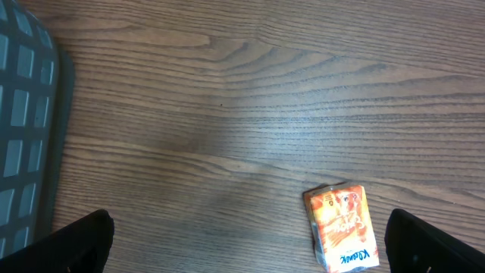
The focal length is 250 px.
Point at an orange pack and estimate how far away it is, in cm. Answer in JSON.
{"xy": [337, 208], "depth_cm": 22.2}
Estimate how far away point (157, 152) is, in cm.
25.1
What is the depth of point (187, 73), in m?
0.253
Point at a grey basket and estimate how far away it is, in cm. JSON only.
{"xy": [29, 54], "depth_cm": 17.9}
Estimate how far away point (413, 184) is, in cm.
25.3
